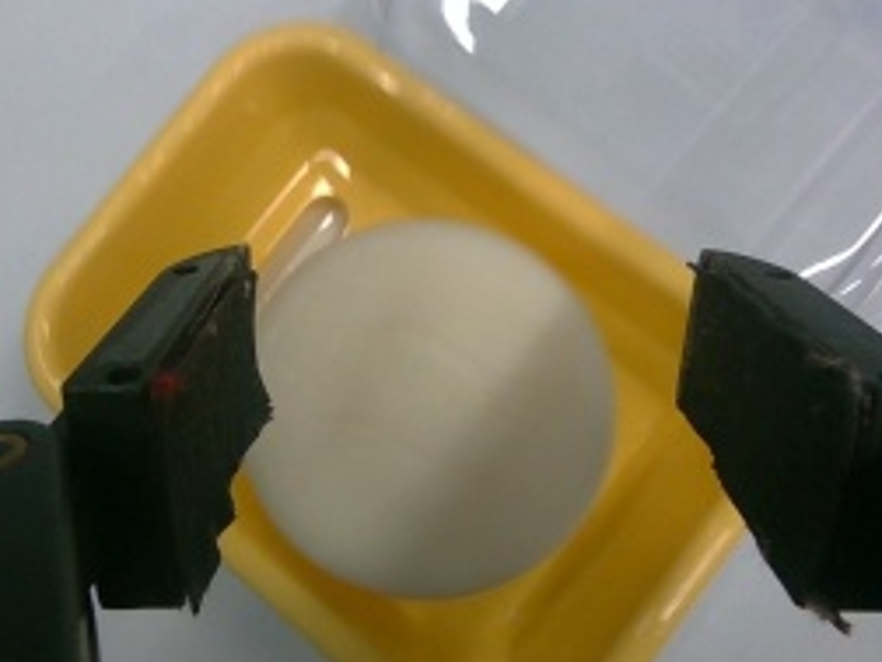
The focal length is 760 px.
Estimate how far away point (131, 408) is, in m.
0.068
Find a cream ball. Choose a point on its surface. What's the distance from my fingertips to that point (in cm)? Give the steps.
Where the fingertips would meet: pixel (467, 331), depth ≈ 11.4 cm
Cream ball: pixel (432, 453), depth ≈ 12.5 cm
Forward = object depth − fingertip depth = 12.5 − 11.4 = 1.1 cm
Right of the fingertips ≈ -0.5 cm
Down from the fingertips ≈ 2.1 cm
Total distance = √(forward² + right² + down²) = √(1.1² + (-0.5)² + 2.1²) = 2.4 cm
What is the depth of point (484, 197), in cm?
15.5
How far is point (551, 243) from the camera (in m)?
0.151
